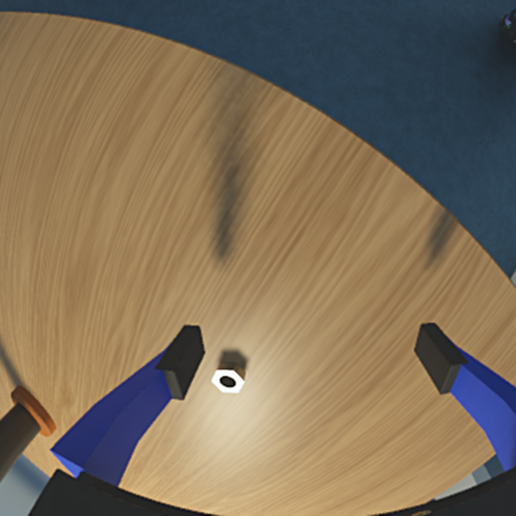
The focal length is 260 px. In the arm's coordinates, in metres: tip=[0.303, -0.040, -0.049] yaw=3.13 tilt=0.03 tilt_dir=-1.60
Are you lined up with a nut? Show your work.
Nut: pixel (227, 382)
Going straight down, the gripper lands at: (309, 313)
Gap right in the picture ≈ -0.054 m
Gap up in the picture ≈ -0.054 m
Picture right, in the arm's axes = (cos(yaw), sin(yaw)) = (cos(3.13), sin(3.13)) = (-1.000, 0.012)
Picture up, in the arm's axes = (-sin(yaw), cos(yaw)) = (-0.012, -1.000)
Move = gap right × picture right + gap up × picture up = -0.054 × (-1.000, 0.012) + (-0.054) × (-0.012, -1.000) = (0.055, 0.053) m
Target = tip + move = (0.303, -0.040) + (0.055, 0.053) = (0.358, 0.013) m
Length of the move = √(0.055² + 0.053²) = 0.076 m
Lined up (within 0.02 m)? 0.076 ≥ 0.02, so no
